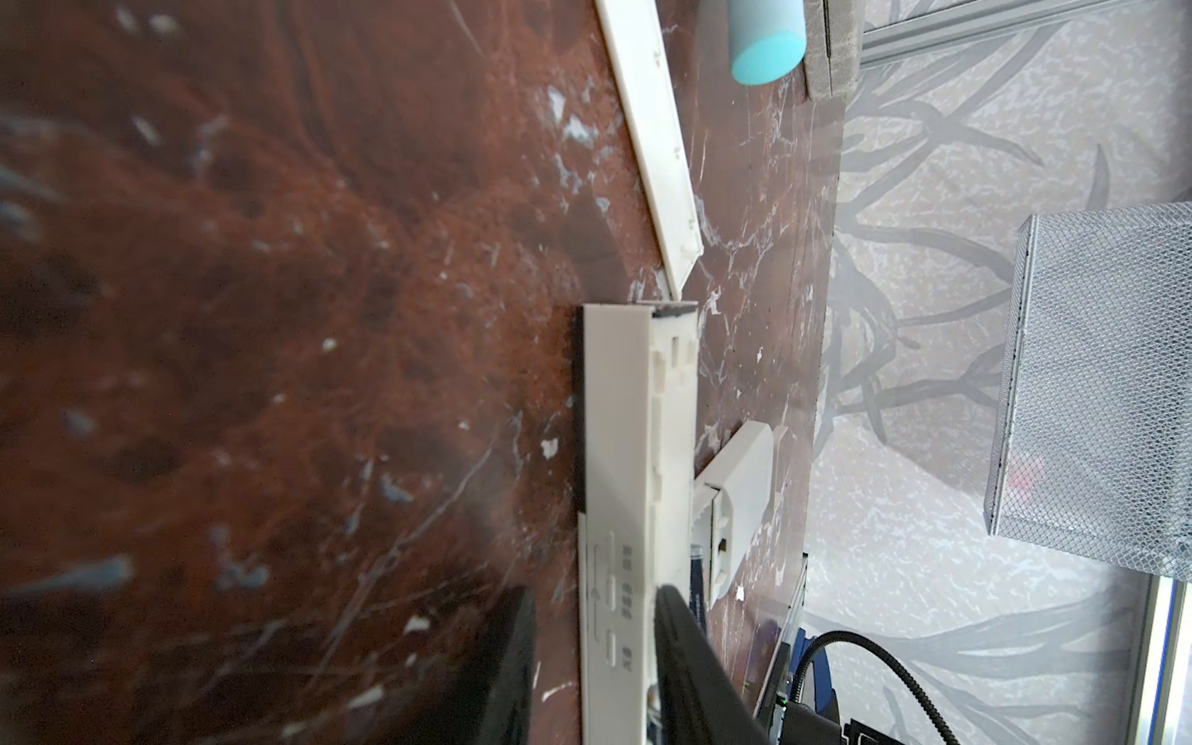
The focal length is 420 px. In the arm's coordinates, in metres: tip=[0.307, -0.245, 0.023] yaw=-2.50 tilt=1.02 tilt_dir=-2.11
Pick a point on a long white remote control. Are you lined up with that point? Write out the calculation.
Long white remote control: at (619, 464)
Going straight down, the gripper lands at: (538, 588)
Error right in the image ≈ 0.010 m
Error up in the image ≈ 0.030 m
Image right, in the arm's axes = (cos(yaw), sin(yaw)) = (cos(-2.50), sin(-2.50)) = (-0.801, -0.598)
Image up, in the arm's axes = (-sin(yaw), cos(yaw)) = (0.598, -0.801)
Move = error right × image right + error up × image up = 0.010 × (-0.801, -0.598) + 0.030 × (0.598, -0.801) = (0.010, -0.030) m
Target = tip + move = (0.307, -0.245) + (0.010, -0.030) = (0.317, -0.275) m
Length of the move = √(0.010² + (-0.030)²) = 0.032 m
Lined up (within 0.02 m)? 0.032 ≥ 0.02, so no
